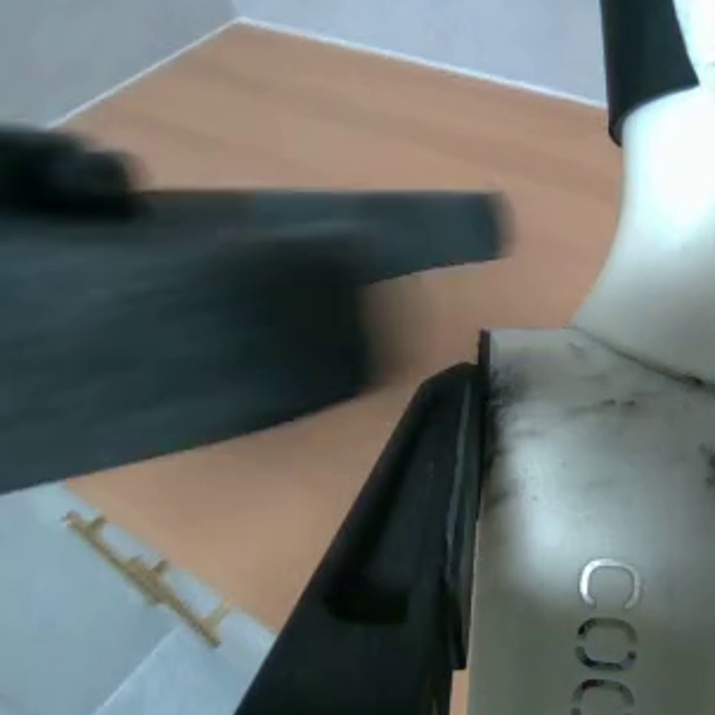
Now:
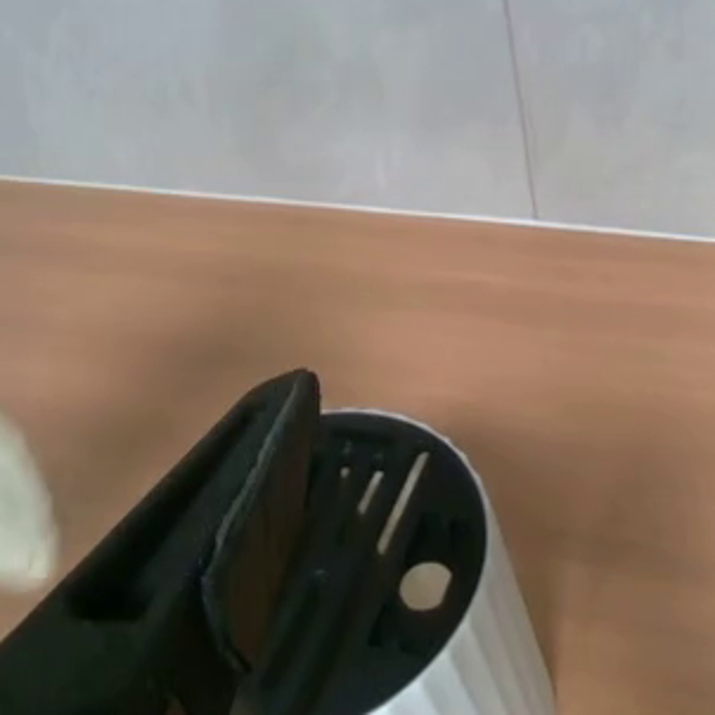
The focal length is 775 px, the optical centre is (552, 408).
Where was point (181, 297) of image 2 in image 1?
[447, 173]
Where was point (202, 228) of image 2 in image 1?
[470, 110]
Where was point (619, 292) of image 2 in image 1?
out of view
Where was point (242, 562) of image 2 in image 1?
on the gripper
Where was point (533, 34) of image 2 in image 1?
out of view
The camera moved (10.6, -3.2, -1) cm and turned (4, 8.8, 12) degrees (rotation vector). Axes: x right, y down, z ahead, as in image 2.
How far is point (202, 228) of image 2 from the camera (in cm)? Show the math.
Same point in image 1: (470, 110)
Lens distortion: small
Corrected for the turn = (470, 110) rotated by (-4, -8.8, -12) degrees = (295, 197)
Shift in x = 295 - 202 = 93 px
Pixels from centre = 295 - 552 = -257 px
Depth = (focal length * move right - pixels from centre * move ahead) / shift = (775 * 10.6 - (-257) * (-1)) / 93 = (8215 - 257) / 93 = 7958 / 93 = 85.6 cm
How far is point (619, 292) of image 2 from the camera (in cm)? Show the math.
Same point in image 1: out of view, so can't triangulate
Depth by eye ~ 67.0 cm
